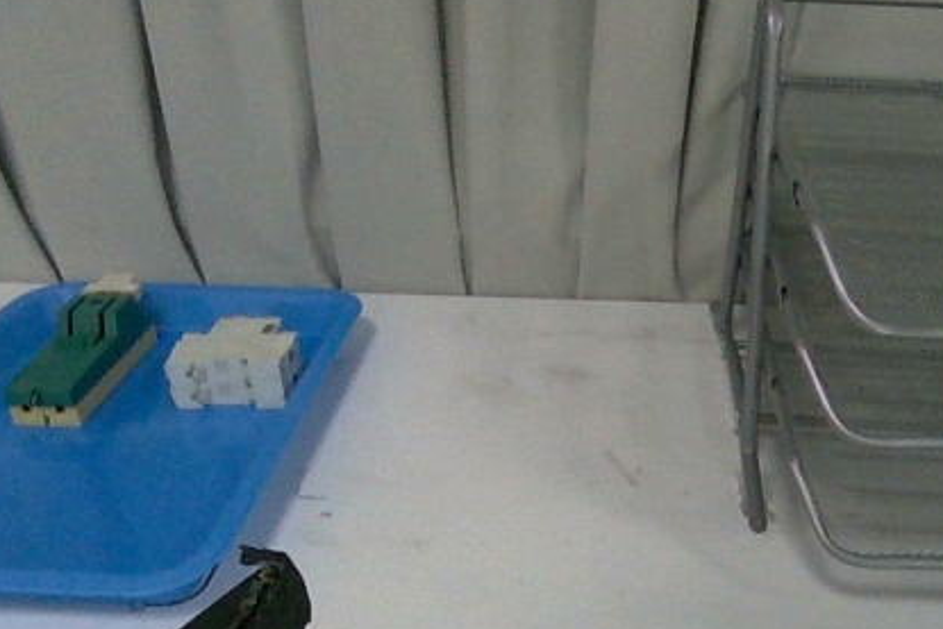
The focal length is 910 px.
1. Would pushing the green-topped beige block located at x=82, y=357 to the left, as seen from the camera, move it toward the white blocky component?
no
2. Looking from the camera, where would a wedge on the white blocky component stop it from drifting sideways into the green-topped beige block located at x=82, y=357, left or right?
left
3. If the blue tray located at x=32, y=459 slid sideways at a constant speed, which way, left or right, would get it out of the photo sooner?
left
